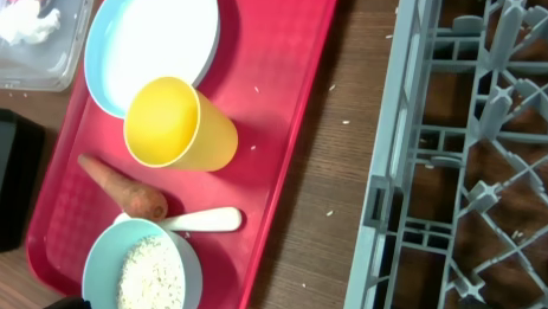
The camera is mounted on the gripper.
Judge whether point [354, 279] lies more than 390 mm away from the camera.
No

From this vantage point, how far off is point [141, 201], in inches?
About 14.1 in

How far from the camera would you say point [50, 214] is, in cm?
About 45.7 cm

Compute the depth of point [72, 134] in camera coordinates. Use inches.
About 18.2 in

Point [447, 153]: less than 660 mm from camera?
Yes

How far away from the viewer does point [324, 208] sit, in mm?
About 327 mm

